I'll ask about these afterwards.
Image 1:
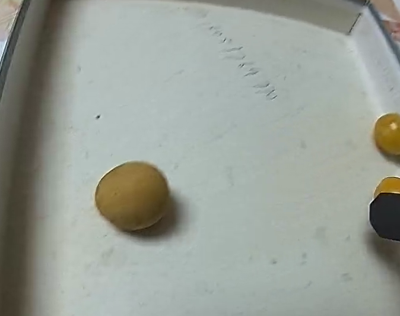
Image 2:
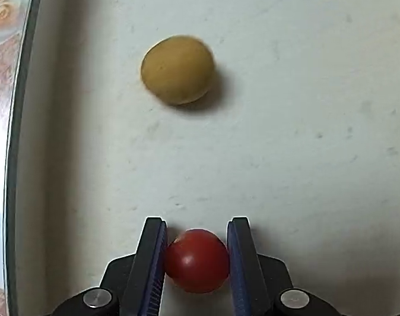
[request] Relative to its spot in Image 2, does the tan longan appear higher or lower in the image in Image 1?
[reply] Lower.
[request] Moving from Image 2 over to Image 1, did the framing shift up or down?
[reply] Up.
